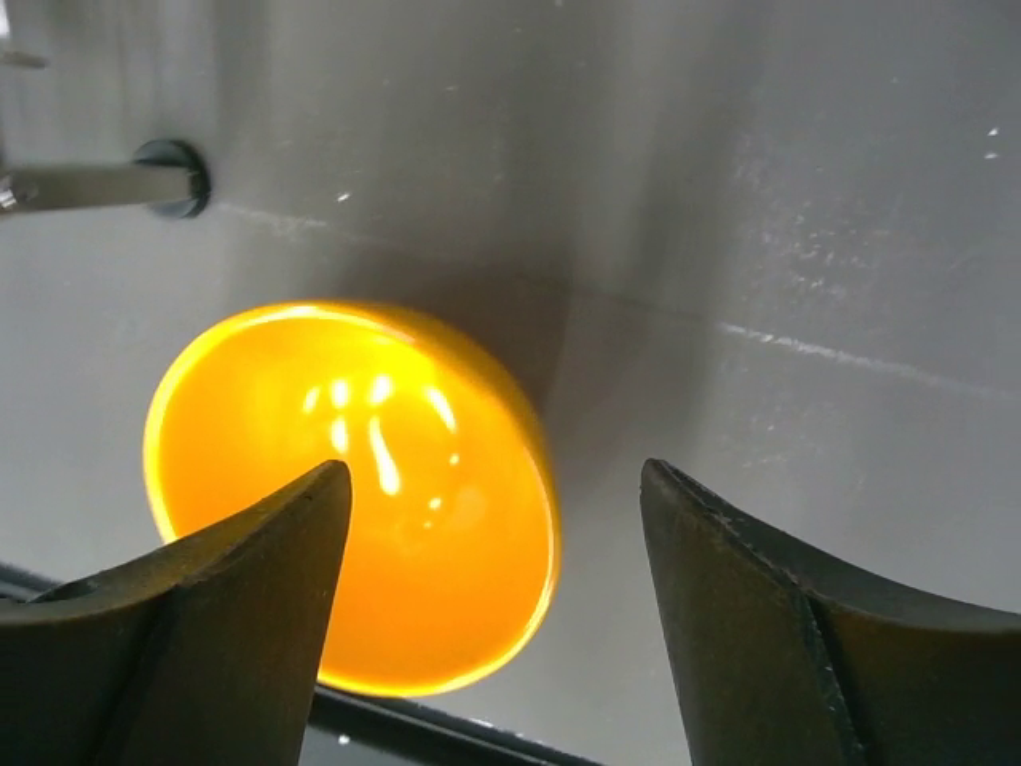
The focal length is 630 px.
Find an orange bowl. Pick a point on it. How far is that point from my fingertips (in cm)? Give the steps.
Where the fingertips would meet: pixel (494, 473), depth ≈ 14.9 cm
Orange bowl: pixel (292, 386), depth ≈ 18.5 cm
Ahead = object depth - fingertip depth = 18.5 - 14.9 = 3.6 cm
Right of the fingertips ≈ -6.1 cm
Down from the fingertips ≈ -2.1 cm
Distance = √(ahead² + right² + down²) = √(3.6² + (-6.1)² + (-2.1)²) = 7.4 cm
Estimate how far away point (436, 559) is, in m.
0.190
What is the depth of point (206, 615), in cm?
7.8
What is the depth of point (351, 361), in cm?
19.1
